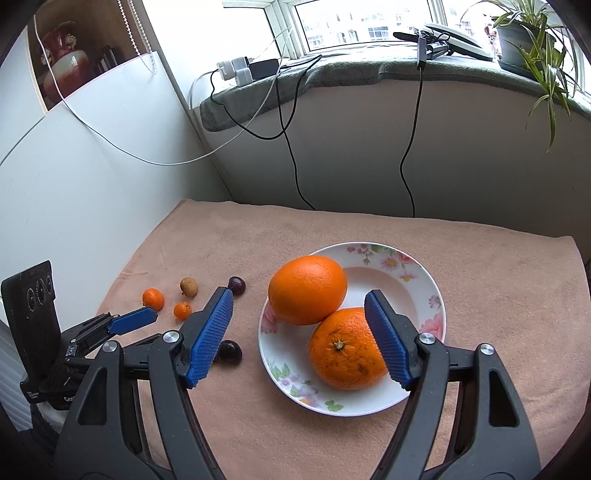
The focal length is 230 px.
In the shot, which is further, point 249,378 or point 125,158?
point 125,158

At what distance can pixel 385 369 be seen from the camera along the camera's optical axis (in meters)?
0.139

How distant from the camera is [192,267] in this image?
1.147 ft

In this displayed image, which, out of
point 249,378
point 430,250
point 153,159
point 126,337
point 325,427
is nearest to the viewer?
point 325,427

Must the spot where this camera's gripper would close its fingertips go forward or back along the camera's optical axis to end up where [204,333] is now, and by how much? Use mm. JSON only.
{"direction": "back", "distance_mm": 52}

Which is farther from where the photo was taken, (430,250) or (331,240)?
(331,240)

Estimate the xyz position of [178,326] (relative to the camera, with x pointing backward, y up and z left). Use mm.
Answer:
(-274, -134, 169)

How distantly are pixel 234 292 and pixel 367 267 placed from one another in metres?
0.169

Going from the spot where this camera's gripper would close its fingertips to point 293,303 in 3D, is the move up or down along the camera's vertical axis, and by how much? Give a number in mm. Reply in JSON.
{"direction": "down", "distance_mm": 22}

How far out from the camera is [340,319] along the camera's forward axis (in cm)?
16.9

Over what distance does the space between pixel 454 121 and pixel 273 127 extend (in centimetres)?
34.0

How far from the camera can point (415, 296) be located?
0.641ft

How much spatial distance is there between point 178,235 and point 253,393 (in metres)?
0.350

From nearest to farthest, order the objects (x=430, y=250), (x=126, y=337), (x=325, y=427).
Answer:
(x=325, y=427) → (x=430, y=250) → (x=126, y=337)

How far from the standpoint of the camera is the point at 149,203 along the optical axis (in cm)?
44.2

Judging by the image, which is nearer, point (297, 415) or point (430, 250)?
point (297, 415)

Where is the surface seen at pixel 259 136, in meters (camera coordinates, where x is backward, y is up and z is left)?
(-0.454, 0.209, 0.080)

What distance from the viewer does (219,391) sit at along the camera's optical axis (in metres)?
0.196

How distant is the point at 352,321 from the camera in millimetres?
163

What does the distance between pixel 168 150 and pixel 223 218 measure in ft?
0.825

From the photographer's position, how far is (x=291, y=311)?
0.184 metres

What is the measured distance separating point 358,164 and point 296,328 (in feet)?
1.050

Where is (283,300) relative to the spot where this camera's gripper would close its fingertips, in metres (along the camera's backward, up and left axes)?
(-0.059, -0.021, 0.013)

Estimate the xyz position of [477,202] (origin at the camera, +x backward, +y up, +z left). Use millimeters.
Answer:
(-342, 60, -355)

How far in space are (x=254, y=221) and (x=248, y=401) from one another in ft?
0.900

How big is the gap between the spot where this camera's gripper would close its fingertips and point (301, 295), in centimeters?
5.5

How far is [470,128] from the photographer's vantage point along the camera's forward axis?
0.854ft
